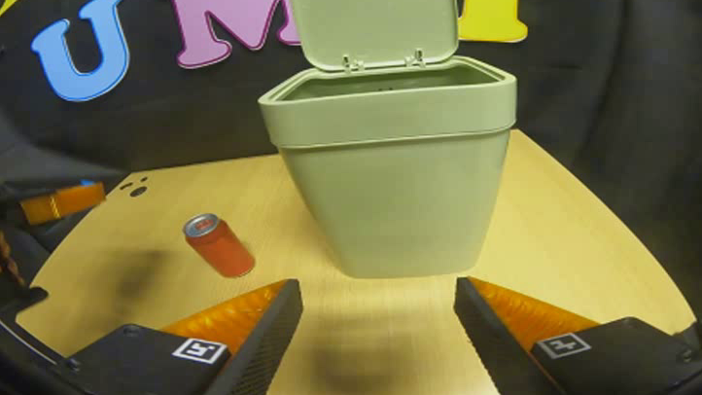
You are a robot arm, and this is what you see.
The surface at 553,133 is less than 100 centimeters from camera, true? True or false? true
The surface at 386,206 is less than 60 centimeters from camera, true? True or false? true
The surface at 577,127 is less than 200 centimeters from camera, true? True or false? true
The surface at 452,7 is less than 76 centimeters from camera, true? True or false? true
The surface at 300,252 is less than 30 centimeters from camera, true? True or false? false
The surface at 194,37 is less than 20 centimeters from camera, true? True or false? false
